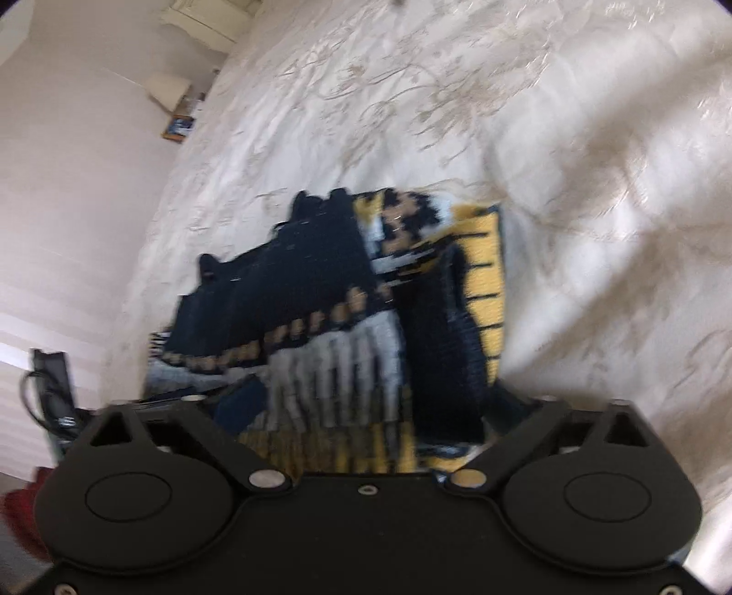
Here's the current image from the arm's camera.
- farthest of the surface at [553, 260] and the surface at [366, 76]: surface at [366, 76]
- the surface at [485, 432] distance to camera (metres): 0.104
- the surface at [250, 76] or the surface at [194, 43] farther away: surface at [194, 43]
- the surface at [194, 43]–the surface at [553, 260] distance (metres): 1.890
